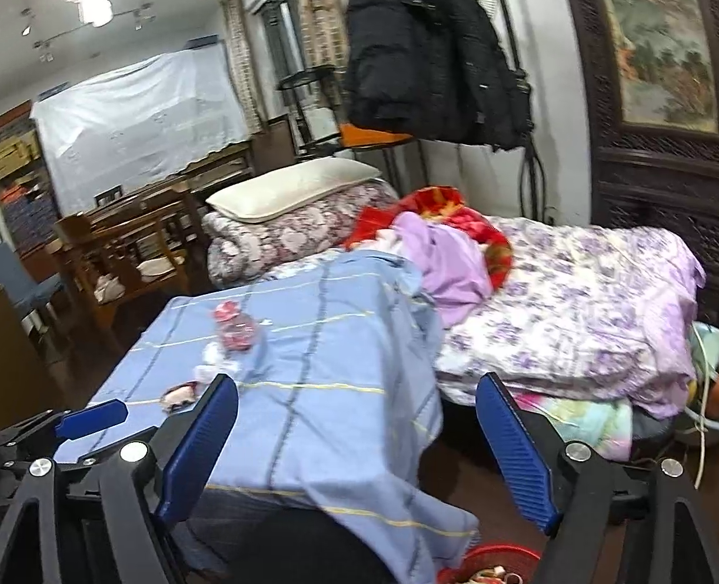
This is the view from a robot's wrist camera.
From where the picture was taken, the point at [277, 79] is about 274.4cm away.
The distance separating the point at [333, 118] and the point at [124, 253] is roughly 154.4cm.
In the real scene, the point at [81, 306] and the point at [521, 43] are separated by 249.4cm, point to point.
